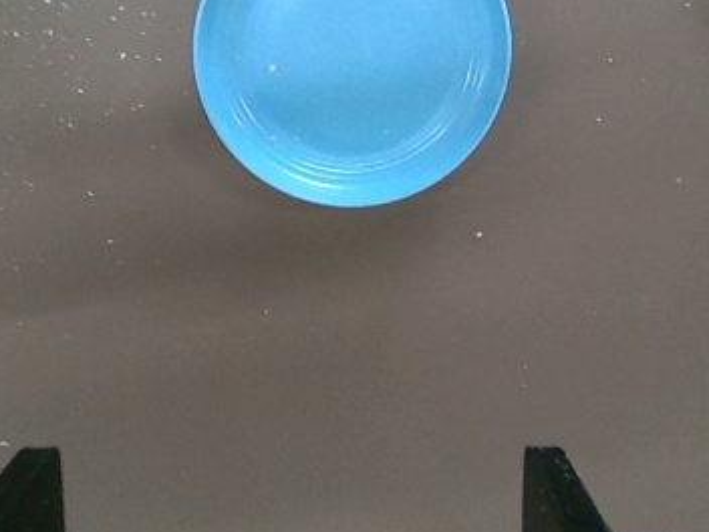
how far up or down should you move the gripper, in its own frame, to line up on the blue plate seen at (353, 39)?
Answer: up: 11.5 cm
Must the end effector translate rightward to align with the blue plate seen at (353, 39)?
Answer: yep
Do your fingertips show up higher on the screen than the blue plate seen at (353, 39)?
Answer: nope
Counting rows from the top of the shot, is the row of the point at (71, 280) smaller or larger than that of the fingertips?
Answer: smaller
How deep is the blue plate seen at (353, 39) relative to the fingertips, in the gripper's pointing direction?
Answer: 35.0 cm
